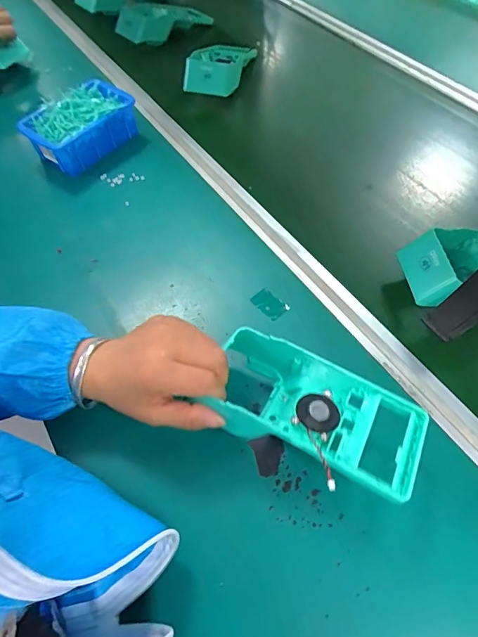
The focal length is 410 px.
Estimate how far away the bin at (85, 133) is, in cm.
57.5
